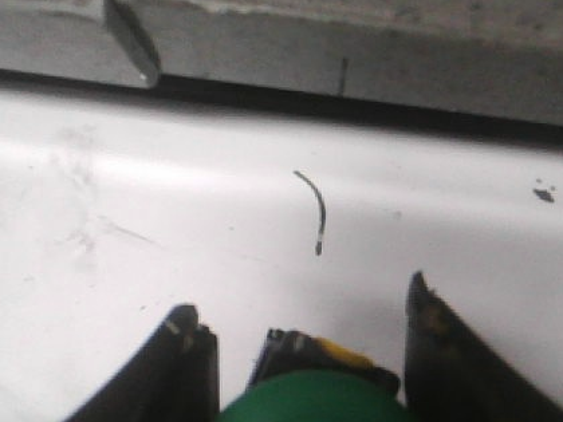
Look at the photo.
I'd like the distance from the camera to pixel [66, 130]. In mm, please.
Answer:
216
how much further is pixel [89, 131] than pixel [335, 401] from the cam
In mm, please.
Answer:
123
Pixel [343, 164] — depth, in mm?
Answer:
212
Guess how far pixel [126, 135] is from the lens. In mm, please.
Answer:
215
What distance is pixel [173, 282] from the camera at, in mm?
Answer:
209
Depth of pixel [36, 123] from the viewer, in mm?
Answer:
216
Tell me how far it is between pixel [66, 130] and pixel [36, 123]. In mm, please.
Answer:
10
